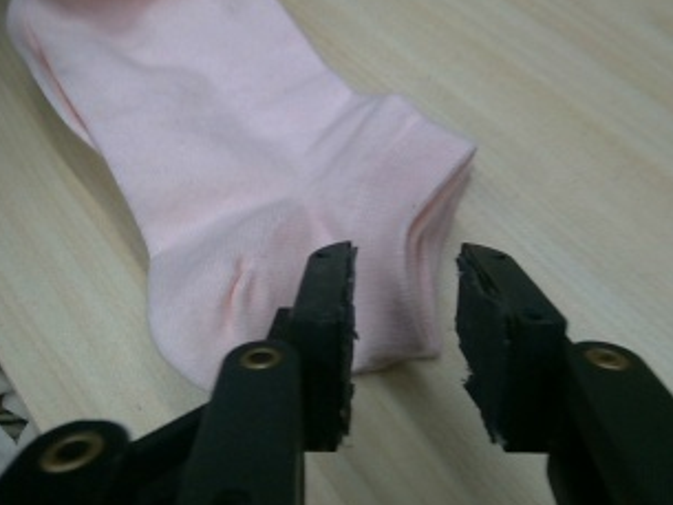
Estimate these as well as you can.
Depth of pixel (647, 146) from the viewer? Tell me briefly.

About 15.0 centimetres.

From this vantage point, how far off is pixel (45, 106)? Answer in a sentence.

The camera is 18.2 centimetres from pixel (45, 106).

what depth is pixel (632, 486) at
Answer in a sentence.

I'd say 4.7 centimetres.

What depth would a depth sensor at the camera report for pixel (1, 254)? Answer in a sentence.

I'd estimate 15.9 centimetres.

Which is farther from the spot the photo was taken from, pixel (261, 155) or pixel (594, 62)? Answer in a sentence.

It would be pixel (594, 62).

How far into the scene is pixel (654, 360), counting from the camera? Tell me briefly.

12.5 centimetres or so.

From pixel (647, 146), how far is pixel (632, 486)? Tell me briefly.

About 13.9 centimetres, straight-line.

